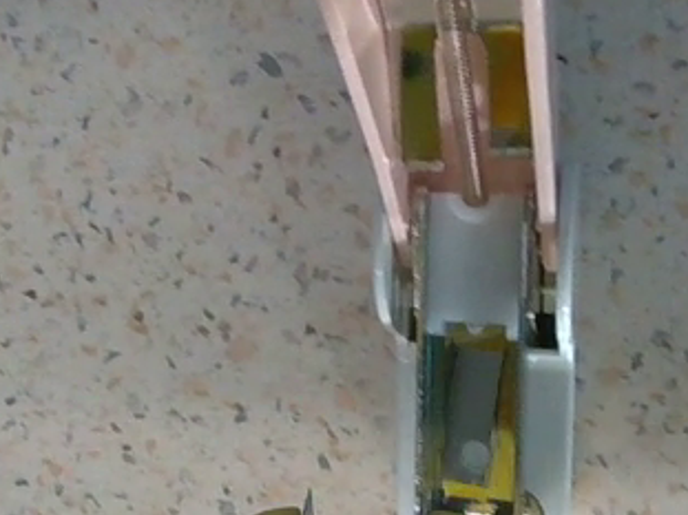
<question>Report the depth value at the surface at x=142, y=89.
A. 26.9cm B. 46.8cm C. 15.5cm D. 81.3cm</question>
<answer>C.</answer>
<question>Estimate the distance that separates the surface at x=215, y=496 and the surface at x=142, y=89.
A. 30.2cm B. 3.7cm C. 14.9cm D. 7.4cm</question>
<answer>D.</answer>
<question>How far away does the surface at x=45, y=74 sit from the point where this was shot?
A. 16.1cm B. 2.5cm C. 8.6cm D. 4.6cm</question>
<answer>A.</answer>
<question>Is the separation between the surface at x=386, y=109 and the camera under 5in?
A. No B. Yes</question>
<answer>B.</answer>
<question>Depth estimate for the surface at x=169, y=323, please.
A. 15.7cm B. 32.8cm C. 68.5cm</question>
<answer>A.</answer>
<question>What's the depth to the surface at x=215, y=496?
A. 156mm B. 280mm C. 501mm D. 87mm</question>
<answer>A.</answer>
